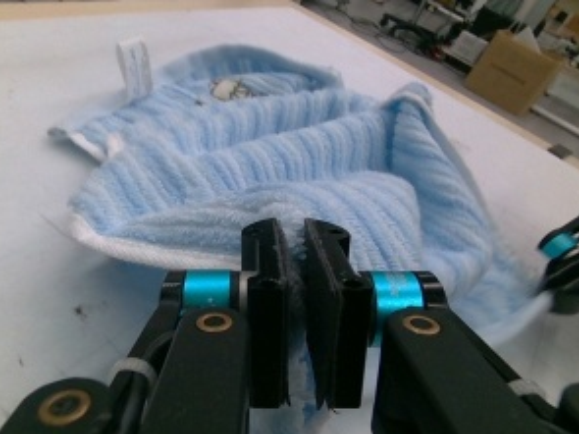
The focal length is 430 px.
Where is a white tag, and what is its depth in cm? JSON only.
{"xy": [132, 52], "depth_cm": 25.2}
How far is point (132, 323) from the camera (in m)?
0.168
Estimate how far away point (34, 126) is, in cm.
23.7
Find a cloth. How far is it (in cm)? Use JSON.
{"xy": [287, 150], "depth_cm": 22.0}
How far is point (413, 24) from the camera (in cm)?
308.8
